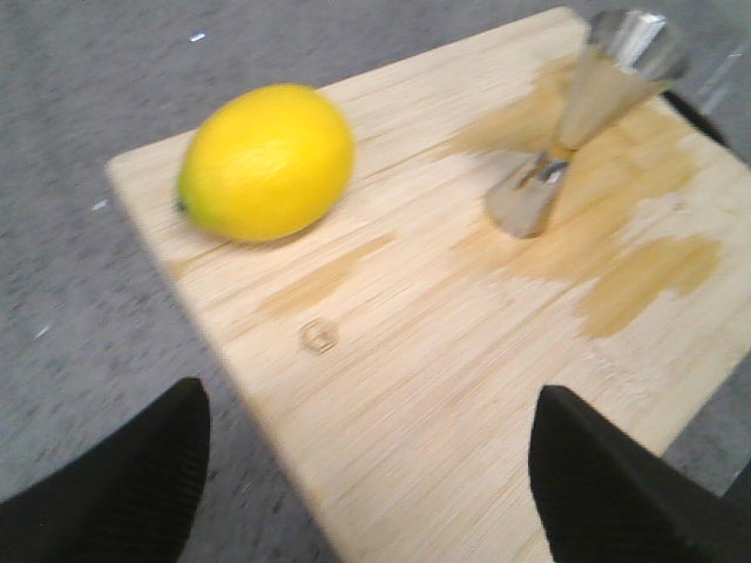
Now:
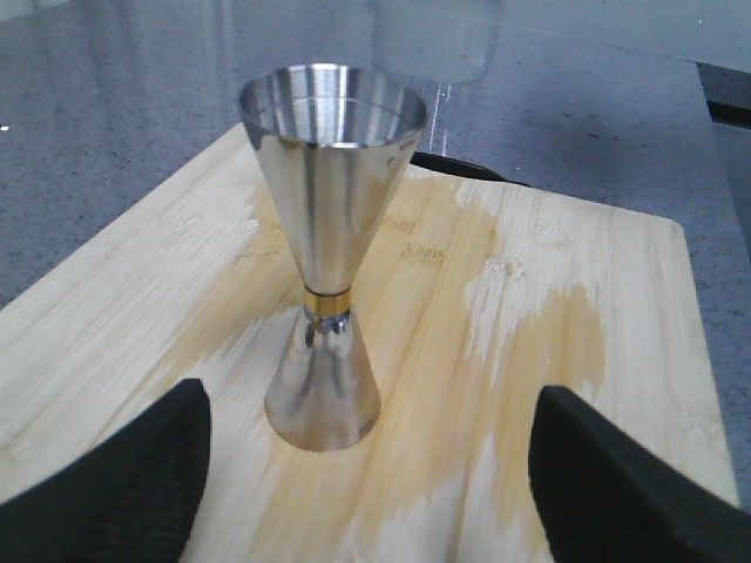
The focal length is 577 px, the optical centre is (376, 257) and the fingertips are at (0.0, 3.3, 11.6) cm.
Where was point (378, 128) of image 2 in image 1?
[652, 69]
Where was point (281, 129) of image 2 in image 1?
[604, 44]
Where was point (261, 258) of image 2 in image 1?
[523, 113]
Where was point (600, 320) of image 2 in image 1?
[714, 267]
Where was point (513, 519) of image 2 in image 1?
[583, 316]
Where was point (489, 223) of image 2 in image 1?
[691, 170]
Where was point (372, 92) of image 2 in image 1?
[663, 46]
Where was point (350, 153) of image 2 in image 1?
[626, 75]
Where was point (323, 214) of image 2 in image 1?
[593, 104]
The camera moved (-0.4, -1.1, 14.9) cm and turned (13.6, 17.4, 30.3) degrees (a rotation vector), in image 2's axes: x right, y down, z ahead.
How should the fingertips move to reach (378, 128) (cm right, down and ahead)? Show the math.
In image 1: (652, 69)
Lens distortion: too large to triangulate
Depth ~ 15.5 cm
Right of the camera = (x - centre x) * depth / focal length = (378 - 376) * 15.5 / 577 = 0.1 cm
Down from the camera = (y - centre y) * depth / focal length = (128 - 257) * 15.5 / 577 = -3.5 cm
Offset = (right, down, depth) - fingertips = (0.1, -3.5, 15.5) - (0.0, 3.3, 11.6) = (0.1, -6.8, 3.9) cm
Between the fingers? no
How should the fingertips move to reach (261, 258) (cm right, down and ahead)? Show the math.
In image 1: (523, 113)
Lens distortion: small
With the camera's turn undone = (523, 113) rotated by (-13.6, -17.4, -30.3) degrees = (297, 242)
Shift in x = 297 - 261 = 36 px
Pixels from centre = 297 - 376 = -79 px
Depth = (focal length * move right - pixels from centre * move ahead) / shift = (577 * (-0.4) - (-79) * 14.9) / 36 = (-230.8 - (-1177.1)) / 36 = 946.3 / 36 = 26.3 cm
Right of the camera = (x - centre x) * depth / focal length = (261 - 376) * 26.3 / 577 = -5.2 cm
Down from the camera = (y - centre y) * depth / focal length = (258 - 257) * 26.3 / 577 = 0.0 cm
Offset = (right, down, depth) - fingertips = (-5.2, 0.0, 26.3) - (0.0, 3.3, 11.6) = (-5.2, -3.3, 14.7) cm
Between the fingers? no
